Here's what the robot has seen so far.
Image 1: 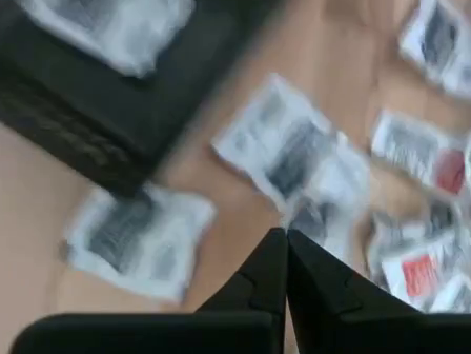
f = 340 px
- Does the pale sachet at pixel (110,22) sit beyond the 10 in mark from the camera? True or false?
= false
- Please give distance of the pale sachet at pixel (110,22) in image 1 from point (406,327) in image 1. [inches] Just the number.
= 6.4
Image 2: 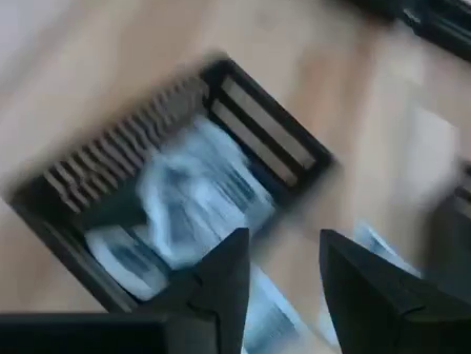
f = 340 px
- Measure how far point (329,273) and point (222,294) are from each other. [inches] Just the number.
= 1.6
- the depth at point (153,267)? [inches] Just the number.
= 8.2
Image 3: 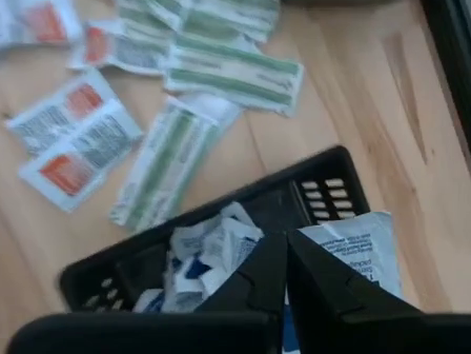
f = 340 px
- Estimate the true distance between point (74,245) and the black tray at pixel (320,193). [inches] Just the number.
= 5.8
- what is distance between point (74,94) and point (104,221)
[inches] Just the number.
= 2.9
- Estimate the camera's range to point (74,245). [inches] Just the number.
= 7.7
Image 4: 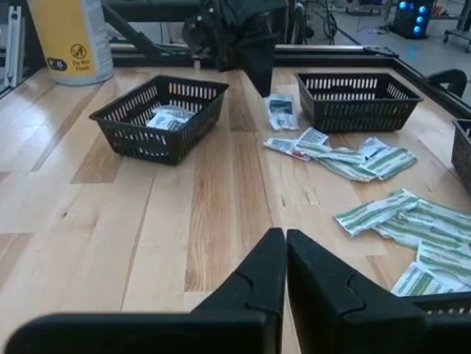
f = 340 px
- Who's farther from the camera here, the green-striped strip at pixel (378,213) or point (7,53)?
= point (7,53)
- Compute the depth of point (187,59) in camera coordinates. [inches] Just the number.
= 28.3
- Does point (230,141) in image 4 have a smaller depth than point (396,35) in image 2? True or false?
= false
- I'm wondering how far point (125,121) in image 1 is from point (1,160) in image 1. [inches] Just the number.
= 2.1
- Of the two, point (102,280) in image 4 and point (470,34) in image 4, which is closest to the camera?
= point (102,280) in image 4
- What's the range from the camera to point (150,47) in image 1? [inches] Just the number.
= 6.2
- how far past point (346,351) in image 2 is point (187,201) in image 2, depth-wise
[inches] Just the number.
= 5.4
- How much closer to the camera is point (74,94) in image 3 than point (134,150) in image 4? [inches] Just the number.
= 8.2
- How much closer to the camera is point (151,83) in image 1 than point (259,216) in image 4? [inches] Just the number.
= 6.9
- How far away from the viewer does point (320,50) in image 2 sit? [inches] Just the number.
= 13.6
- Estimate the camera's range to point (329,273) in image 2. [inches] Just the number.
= 3.6
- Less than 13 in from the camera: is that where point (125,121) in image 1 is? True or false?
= true
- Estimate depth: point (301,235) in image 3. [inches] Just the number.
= 3.9
